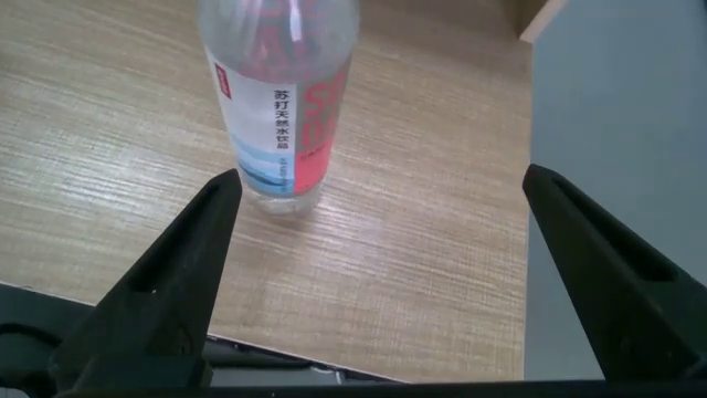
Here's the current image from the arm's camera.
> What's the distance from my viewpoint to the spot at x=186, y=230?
3.6 in
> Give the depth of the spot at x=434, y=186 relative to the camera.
11.8 in
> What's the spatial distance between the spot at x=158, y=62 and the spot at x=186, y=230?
9.8 in
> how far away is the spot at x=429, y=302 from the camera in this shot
10.6 in
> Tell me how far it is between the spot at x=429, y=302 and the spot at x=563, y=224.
7.2 in
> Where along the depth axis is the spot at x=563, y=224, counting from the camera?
3.9 in
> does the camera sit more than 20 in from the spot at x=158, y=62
no
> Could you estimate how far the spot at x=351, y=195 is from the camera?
11.0 in
